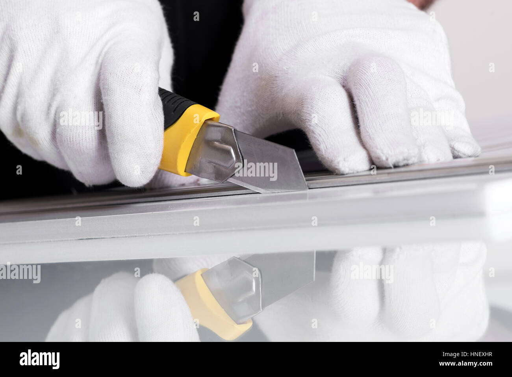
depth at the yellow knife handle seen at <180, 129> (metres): 0.218
